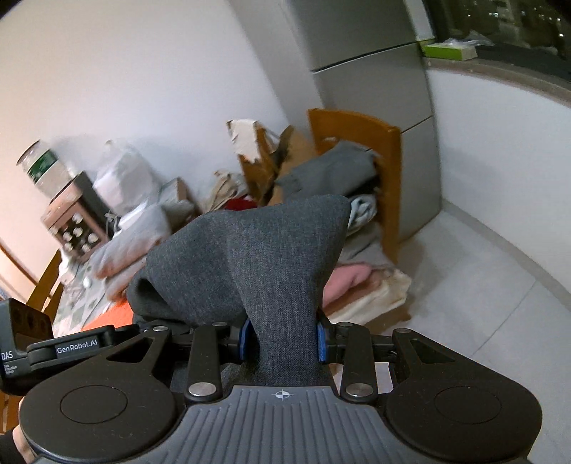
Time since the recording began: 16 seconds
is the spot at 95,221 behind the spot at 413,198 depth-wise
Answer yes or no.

No.

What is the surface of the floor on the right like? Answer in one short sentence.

It is made of pale tiles with thin lines between them.

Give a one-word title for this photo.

Laundry

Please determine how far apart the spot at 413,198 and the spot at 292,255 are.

1318 millimeters.

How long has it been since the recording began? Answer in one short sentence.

It has been 16 seconds since the recording began.

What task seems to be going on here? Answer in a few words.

Picking up dark cloth

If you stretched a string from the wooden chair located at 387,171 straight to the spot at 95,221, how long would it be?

1182 millimeters.

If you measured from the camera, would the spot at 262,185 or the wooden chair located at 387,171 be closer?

The wooden chair located at 387,171.

